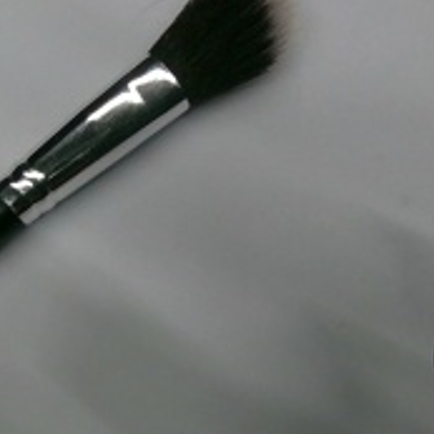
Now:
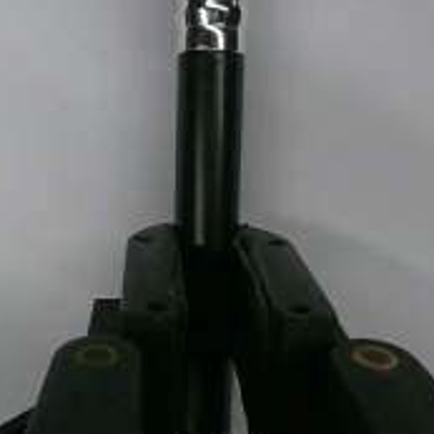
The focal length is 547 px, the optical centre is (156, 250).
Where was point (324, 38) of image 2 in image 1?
[73, 101]
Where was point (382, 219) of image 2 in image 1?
[129, 248]
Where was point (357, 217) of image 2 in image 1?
[106, 247]
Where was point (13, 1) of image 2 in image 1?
out of view
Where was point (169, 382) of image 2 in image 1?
on the gripper
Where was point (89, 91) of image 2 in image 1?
out of view
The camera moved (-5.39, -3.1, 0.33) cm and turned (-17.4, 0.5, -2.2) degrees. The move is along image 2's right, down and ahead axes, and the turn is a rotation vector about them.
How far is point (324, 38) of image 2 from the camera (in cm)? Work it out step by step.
Match in image 1: (73, 101)
Lens distortion: small
With the camera's turn undone = (73, 101) rotated by (17.4, -0.5, 2.2) degrees = (66, -105)
Disparity in x = 66 - 324 = -258 px
Pixels from centre = 66 - 156 = -90 px
Depth = (focal length * move right - pixels from centre * move ahead) / disparity = (547 * (-5.39) - (-90) * 0.33) / (-258) = (-2948.33 - (-29.7)) / (-258) = -2918.63 / (-258) = 11.3 cm
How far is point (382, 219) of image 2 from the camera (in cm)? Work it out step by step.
Match in image 1: (129, 248)
Lens distortion: small
With the camera's turn undone = (129, 248) rotated by (17.4, -0.5, 2.2) degrees = (126, 75)
Disparity in x = 126 - 382 = -256 px
Pixels from centre = 126 - 156 = -30 px
Depth = (focal length * move right - pixels from centre * move ahead) / disparity = (547 * (-5.39) - (-30) * 0.33) / (-256) = (-2948.33 - (-9.9)) / (-256) = -2938.43 / (-256) = 11.5 cm
